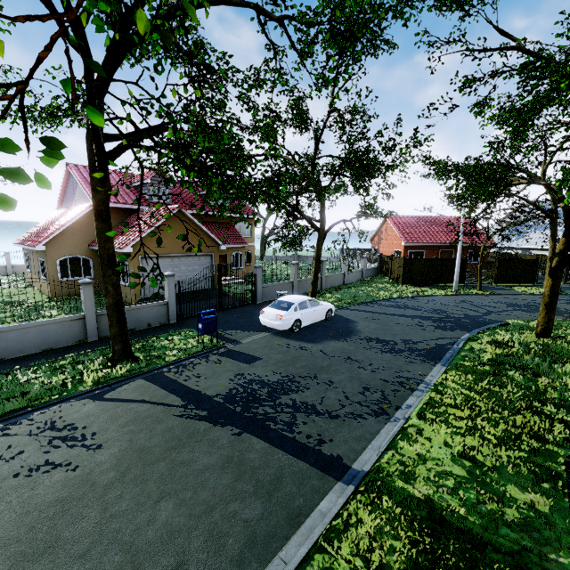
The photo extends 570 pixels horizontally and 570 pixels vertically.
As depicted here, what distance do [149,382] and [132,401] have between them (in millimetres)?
1005

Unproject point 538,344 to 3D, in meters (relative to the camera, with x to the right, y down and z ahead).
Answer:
(10.12, 2.37, 11.38)

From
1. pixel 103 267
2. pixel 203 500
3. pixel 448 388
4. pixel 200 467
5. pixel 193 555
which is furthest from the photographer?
pixel 103 267

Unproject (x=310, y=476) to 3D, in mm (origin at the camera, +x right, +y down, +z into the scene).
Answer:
(471, 3545, 5289)

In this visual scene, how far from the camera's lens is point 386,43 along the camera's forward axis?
1198 cm

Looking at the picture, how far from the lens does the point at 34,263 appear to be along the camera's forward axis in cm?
2145

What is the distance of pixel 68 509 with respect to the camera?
4562 millimetres

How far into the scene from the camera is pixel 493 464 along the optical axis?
544 centimetres

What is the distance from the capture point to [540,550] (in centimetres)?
396

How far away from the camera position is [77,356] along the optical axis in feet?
33.0

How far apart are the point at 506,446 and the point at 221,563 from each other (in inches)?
234

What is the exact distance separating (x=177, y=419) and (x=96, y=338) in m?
7.05

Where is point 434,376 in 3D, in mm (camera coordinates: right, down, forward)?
(4830, 2955, 9227)

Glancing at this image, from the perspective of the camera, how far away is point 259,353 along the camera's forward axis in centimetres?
1084

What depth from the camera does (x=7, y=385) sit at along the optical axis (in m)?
8.00

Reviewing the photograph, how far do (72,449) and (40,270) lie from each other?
63.9ft

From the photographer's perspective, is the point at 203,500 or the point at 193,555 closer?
the point at 193,555

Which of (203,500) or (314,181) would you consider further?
(314,181)

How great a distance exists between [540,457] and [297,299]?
957 cm

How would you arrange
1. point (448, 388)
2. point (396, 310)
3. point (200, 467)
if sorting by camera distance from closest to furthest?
point (200, 467) < point (448, 388) < point (396, 310)

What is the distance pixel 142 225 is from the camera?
691 inches

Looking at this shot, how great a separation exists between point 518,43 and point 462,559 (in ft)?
52.3

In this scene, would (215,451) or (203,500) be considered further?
(215,451)
